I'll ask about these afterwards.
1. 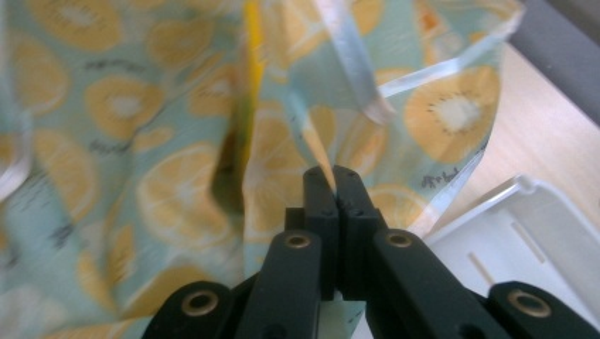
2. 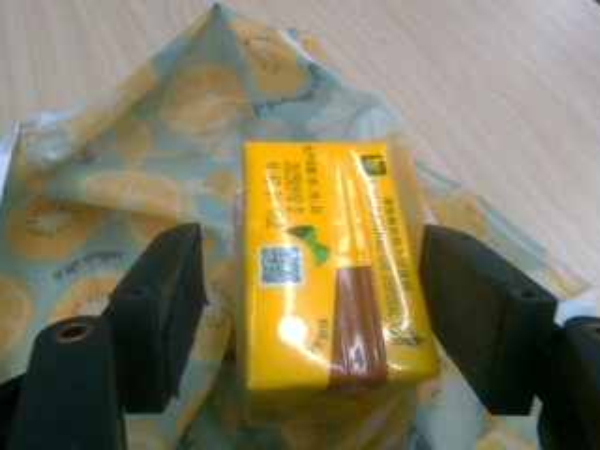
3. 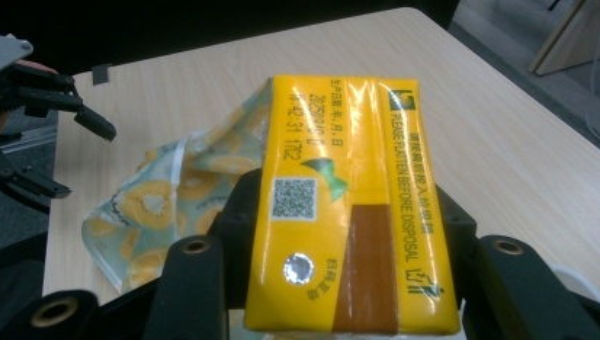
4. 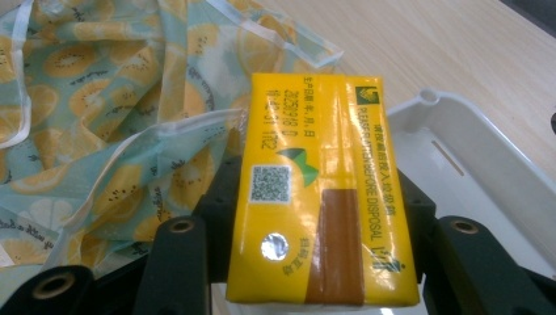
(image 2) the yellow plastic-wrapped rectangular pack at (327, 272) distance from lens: 9 cm
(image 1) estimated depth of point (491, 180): 28 cm
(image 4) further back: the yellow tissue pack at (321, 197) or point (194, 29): point (194, 29)
